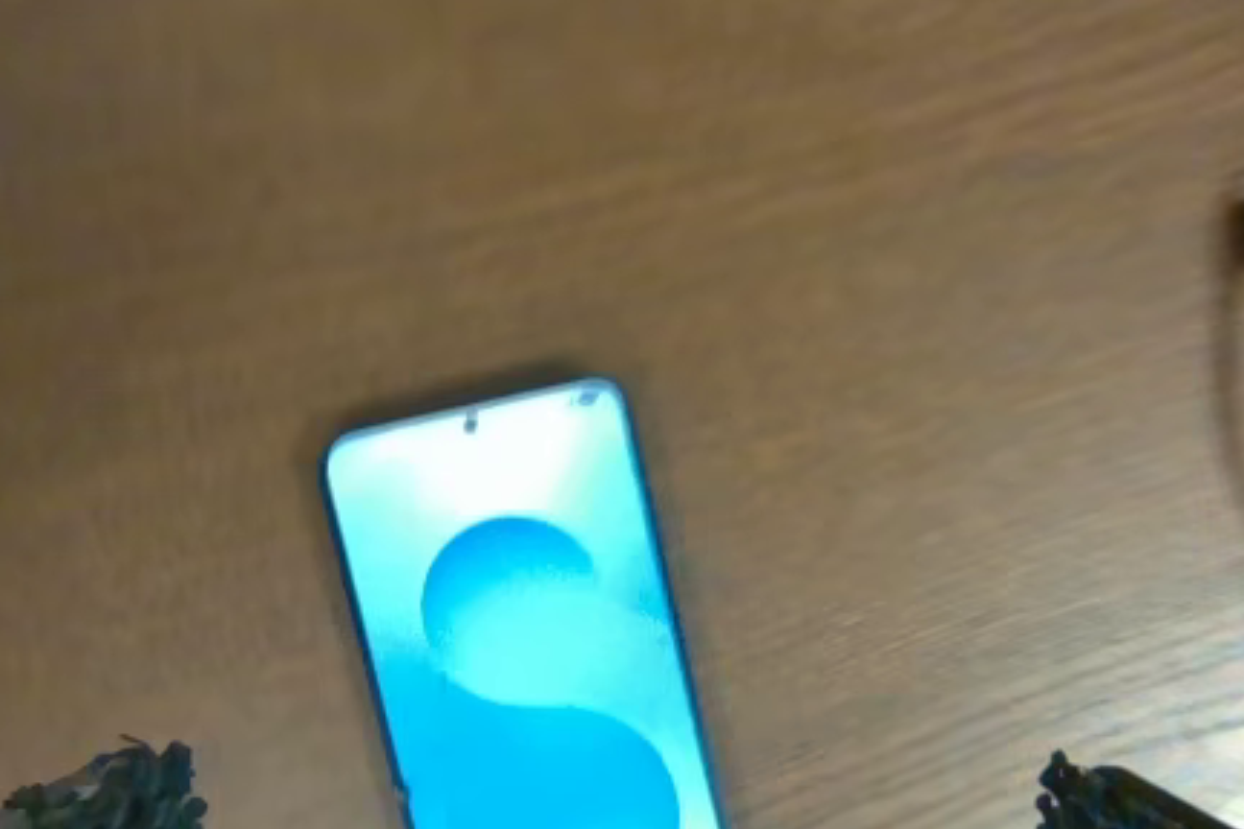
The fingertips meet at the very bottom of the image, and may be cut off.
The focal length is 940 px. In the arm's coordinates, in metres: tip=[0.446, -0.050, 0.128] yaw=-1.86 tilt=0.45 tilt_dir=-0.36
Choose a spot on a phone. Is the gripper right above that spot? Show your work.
Phone: at (514, 614)
Spot straight below the gripper: (616, 612)
Gap right in the picture ~ -0.025 m
Gap up in the picture ~ -0.001 m
Picture right, in the arm's axes = (cos(yaw), sin(yaw)) = (cos(-1.86), sin(-1.86)) = (-0.285, -0.958)
Picture up, in the arm's axes = (-sin(yaw), cos(yaw)) = (0.958, -0.285)
Move = gap right * picture right + gap up * picture up = -0.025 * (-0.285, -0.958) + (-0.001) * (0.958, -0.285) = (0.006, 0.024) m
Target = tip + move = (0.446, -0.050) + (0.006, 0.024) = (0.452, -0.026) m
Distance to move = sqrt(0.006**2 + 0.024**2) = 0.025 m
Lined up (within 0.02 m)? 0.025 >= 0.02, so no
